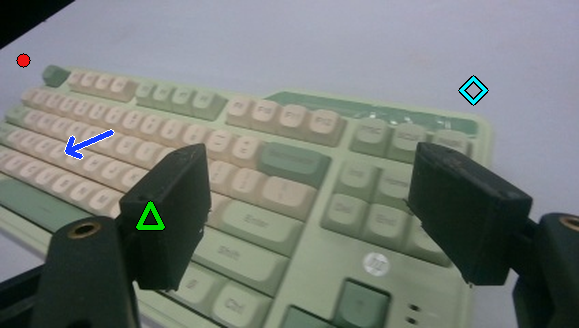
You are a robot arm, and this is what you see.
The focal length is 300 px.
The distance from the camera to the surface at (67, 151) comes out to 8.1 inches.
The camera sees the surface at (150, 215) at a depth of 2.7 inches.
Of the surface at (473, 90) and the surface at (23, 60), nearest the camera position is the surface at (473, 90).
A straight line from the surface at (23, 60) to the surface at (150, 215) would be 18.4 inches long.
